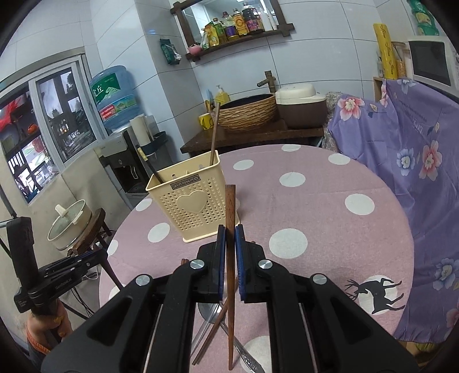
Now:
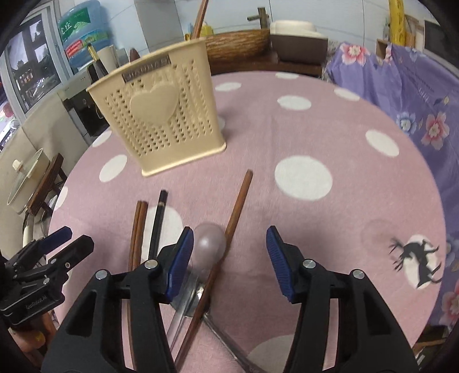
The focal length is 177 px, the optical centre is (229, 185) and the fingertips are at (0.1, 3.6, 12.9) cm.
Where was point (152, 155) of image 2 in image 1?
[191, 230]
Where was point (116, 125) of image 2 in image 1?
[168, 212]
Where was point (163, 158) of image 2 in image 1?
[197, 231]
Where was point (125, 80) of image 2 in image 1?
[173, 188]
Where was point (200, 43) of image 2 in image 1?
[217, 166]
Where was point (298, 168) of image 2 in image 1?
[285, 238]
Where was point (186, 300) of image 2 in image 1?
[211, 314]
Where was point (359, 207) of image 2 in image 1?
[324, 260]
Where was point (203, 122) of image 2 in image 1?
[223, 211]
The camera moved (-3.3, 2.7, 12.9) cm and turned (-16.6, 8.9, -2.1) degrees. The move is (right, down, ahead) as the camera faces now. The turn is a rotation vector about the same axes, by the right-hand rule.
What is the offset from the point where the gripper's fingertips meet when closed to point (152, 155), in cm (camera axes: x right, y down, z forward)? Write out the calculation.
In image 1: (191, 230)
Lens distortion: too large to triangulate
Estimated depth ~ 22.2 cm
Right of the camera ~ -10.5 cm
Down from the camera ~ -4.0 cm
From the fingertips = (right, down, depth) - fingertips = (-10.5, -4.0, 22.2) - (0.1, 3.6, 12.9) = (-10.6, -7.6, 9.3) cm
Between the fingers? no
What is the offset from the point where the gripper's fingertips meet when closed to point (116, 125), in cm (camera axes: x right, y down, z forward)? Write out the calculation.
In image 1: (168, 212)
Lens distortion: too large to triangulate
Estimated depth ~ 17.1 cm
Right of the camera ~ -13.5 cm
Down from the camera ~ -7.1 cm
From the fingertips = (right, down, depth) - fingertips = (-13.5, -7.1, 17.1) - (0.1, 3.6, 12.9) = (-13.6, -10.7, 4.2) cm
Between the fingers? no
